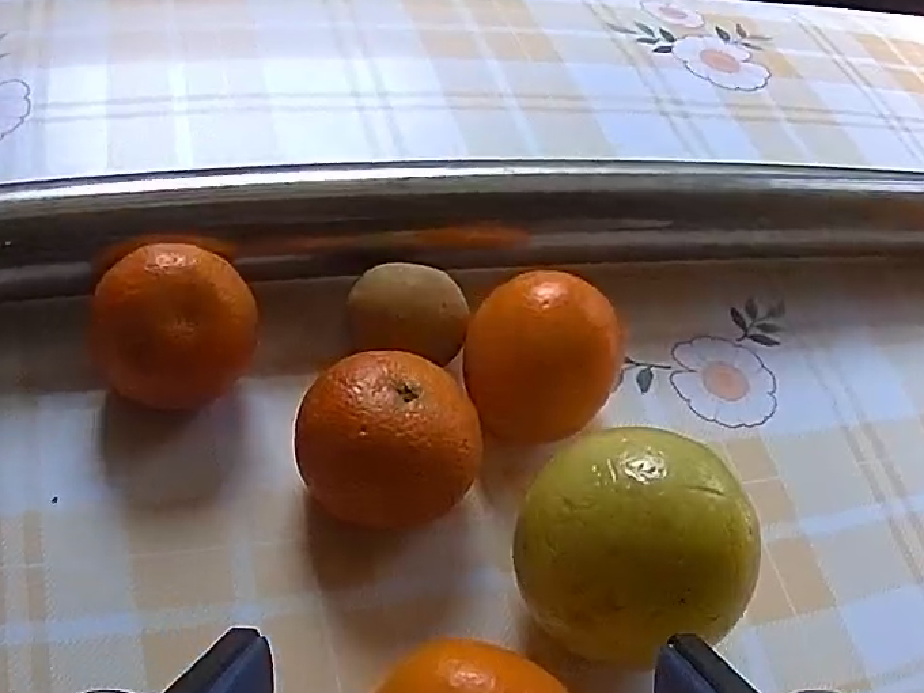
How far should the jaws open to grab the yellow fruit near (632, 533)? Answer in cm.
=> 4.7 cm.
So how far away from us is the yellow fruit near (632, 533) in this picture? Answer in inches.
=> 7.0 in.
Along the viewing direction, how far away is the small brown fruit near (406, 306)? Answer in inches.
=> 8.7 in.
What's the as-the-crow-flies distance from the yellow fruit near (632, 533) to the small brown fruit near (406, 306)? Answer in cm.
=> 7.6 cm.
